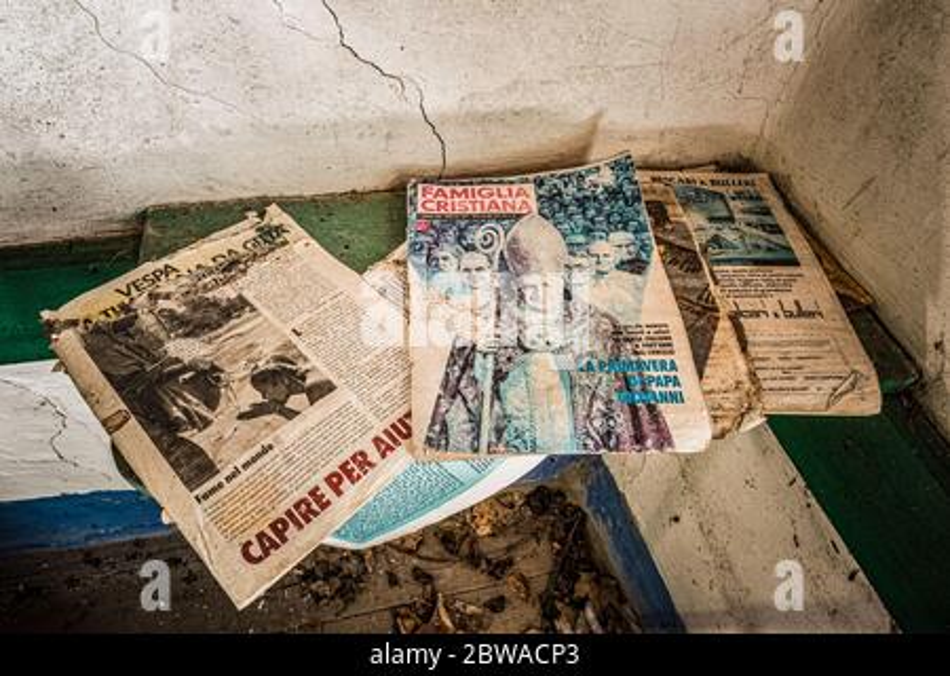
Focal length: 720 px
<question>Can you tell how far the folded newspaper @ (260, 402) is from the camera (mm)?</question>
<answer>Around 488 millimeters.</answer>
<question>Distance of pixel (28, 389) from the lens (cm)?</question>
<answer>Approximately 66.6 centimeters.</answer>
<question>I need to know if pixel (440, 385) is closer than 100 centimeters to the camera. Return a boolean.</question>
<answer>True</answer>
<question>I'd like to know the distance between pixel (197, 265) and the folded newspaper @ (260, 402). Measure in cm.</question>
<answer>My estimate is 13.4 centimeters.</answer>
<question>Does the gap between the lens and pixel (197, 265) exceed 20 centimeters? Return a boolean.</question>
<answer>True</answer>
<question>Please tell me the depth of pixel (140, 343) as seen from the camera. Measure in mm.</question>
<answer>500 millimeters from the camera.</answer>
